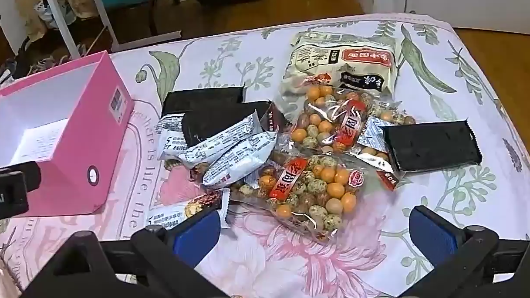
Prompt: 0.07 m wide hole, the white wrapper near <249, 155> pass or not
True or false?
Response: true

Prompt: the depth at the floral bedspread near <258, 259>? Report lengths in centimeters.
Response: 31.0 cm

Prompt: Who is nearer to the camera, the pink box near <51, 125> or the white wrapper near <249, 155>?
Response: the white wrapper

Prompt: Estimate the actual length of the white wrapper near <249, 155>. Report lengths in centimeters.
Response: 8.9 cm

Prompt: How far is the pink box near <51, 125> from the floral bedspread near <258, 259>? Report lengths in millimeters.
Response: 485 mm

